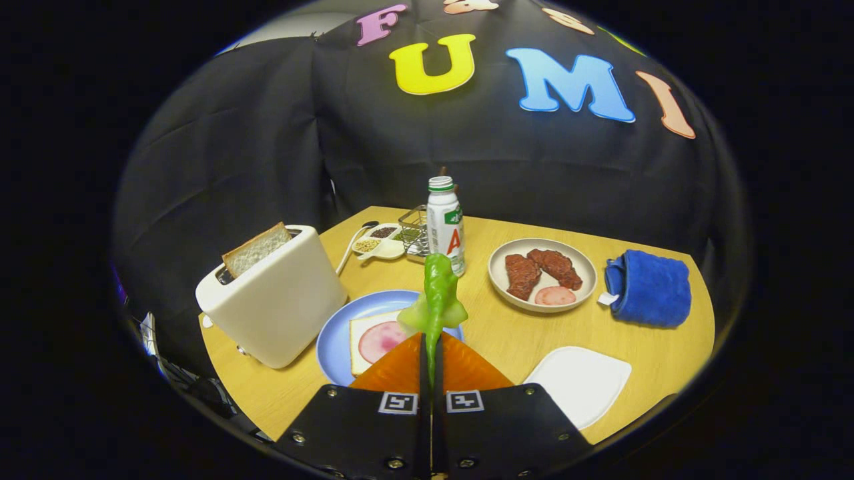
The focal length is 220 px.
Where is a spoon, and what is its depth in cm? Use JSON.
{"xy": [386, 250], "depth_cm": 52.5}
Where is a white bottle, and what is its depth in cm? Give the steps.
Position in the image: (446, 223)
Endpoints: (426, 227), (463, 224)
Apparent size = sqrt((463 - 426)**2 + (227 - 224)**2) = 37 px
True size ~ 6.1 cm
Distance from the camera = focal length * true size / apparent size = 220 * 6.1 / 37 = 36.3 cm
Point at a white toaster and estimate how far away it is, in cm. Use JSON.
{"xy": [277, 300], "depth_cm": 22.6}
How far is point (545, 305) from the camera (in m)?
0.286
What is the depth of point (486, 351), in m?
0.265
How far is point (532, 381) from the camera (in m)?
0.192
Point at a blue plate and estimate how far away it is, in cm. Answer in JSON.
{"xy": [337, 333], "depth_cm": 29.0}
